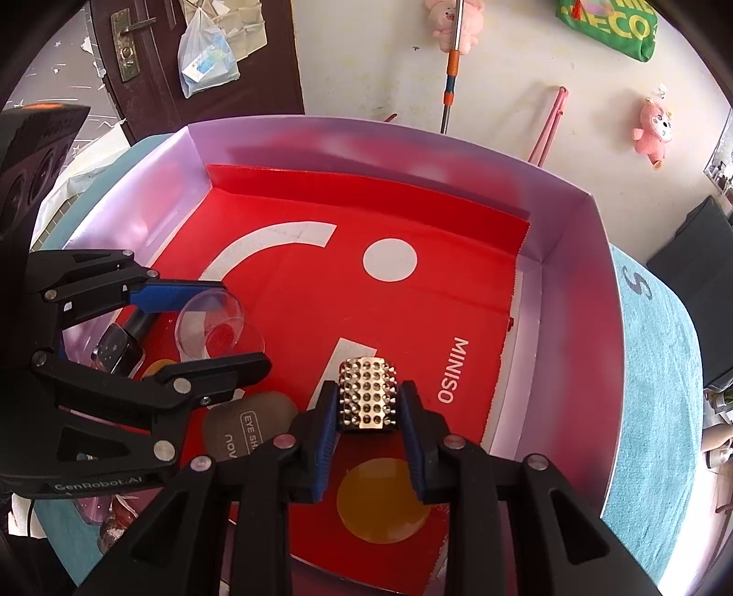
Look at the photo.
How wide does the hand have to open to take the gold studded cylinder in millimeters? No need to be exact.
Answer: about 23 millimeters
